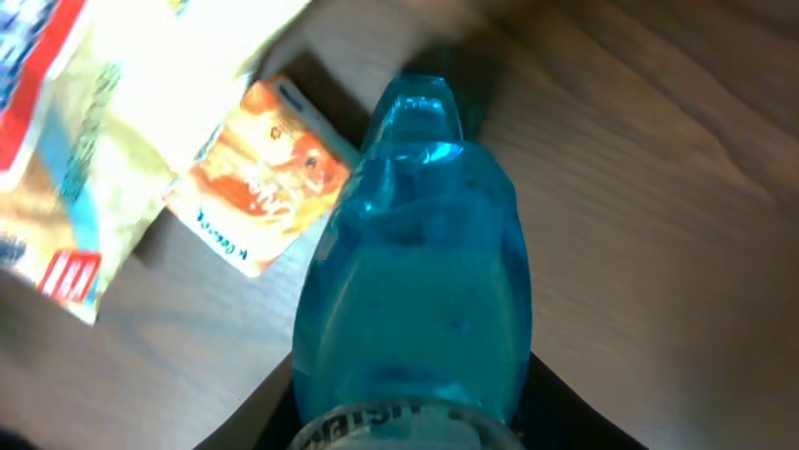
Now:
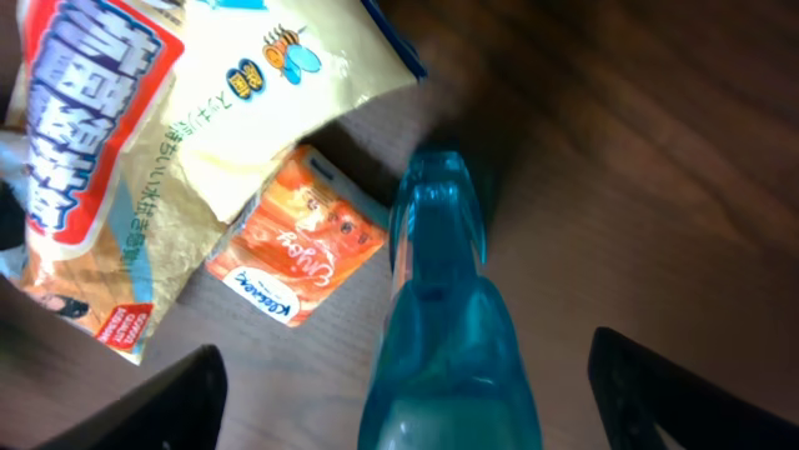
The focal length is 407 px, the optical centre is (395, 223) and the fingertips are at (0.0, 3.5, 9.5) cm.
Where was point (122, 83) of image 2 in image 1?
out of view
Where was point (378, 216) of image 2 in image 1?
[347, 154]
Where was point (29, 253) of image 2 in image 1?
out of view
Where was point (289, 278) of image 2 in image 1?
[247, 216]
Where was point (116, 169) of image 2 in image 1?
[44, 94]
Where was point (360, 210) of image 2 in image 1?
[327, 145]
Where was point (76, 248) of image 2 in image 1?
[1, 178]
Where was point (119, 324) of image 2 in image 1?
[63, 272]
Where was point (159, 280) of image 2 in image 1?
[107, 226]
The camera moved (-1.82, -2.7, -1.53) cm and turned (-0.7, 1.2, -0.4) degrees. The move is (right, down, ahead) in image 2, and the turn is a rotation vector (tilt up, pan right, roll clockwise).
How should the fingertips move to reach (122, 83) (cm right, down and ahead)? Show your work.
Same point in image 1: out of view, so can't triangulate
Depth by eye ≈ 13.1 cm
Right of the camera = (x − centre x) × depth / focal length = (122 − 395) × 13.1 / 407 = -8.8 cm
Down from the camera = (y − centre y) × depth / focal length = (83 − 223) × 13.1 / 407 = -4.5 cm
Offset = (right, down, depth) − fingertips = (-8.8, -4.5, 13.1) − (0.0, 3.5, 9.5) = (-8.8, -8.0, 3.6) cm
Between the fingers? no
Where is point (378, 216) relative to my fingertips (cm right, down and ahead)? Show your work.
Same point in image 1: (347, 154)
Lens distortion: small
With the camera's turn undone = (347, 154) rotated by (0.7, -1.2, 0.4) degrees = (339, 148)
Parallax in y = 148 − 216 = -68 px
Pixels from centre = 148 − 223 = -75 px
Depth = (focal length × move down − pixels from centre × move ahead) / parallax = (407 × (-2.7) − (-75) × (-1.53)) / (-68) = (-1098.9 − 114.75) / (-68) = -1213.65 / (-68) = 17.8 cm
Right of the camera = (x − centre x) × depth / focal length = (378 − 395) × 17.8 / 407 = -0.7 cm
Down from the camera = (y − centre y) × depth / focal length = (216 − 223) × 17.8 / 407 = -0.3 cm
Offset = (right, down, depth) − fingertips = (-0.7, -0.3, 17.8) − (0.0, 3.5, 9.5) = (-0.7, -3.8, 8.3) cm
Between the fingers? no
